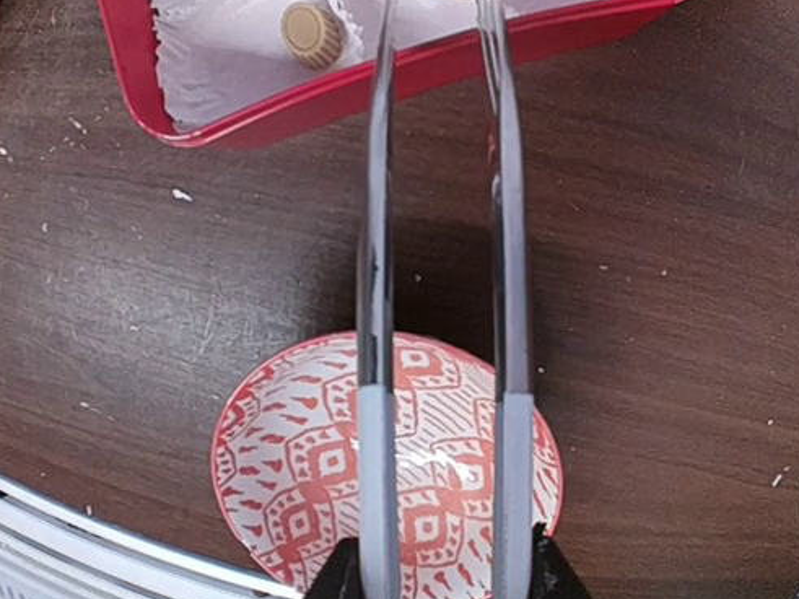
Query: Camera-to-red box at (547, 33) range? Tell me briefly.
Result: About 15.4 centimeters from the camera.
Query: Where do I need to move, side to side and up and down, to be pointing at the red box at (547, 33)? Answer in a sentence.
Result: Translate 3.1 centimeters to the right and 8.9 centimeters up.
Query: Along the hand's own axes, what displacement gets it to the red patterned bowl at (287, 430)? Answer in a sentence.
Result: In gripper coordinates, the offset from the fingertips to the red patterned bowl at (287, 430) is 6.0 centimeters to the left, 5.2 centimeters down and 9.6 centimeters forward.
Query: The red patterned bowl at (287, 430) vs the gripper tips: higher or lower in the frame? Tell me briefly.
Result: The red patterned bowl at (287, 430) is higher in the frame.
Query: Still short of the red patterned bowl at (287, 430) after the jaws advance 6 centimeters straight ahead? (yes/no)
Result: Yes
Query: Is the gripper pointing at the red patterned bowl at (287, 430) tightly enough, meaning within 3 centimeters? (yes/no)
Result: No
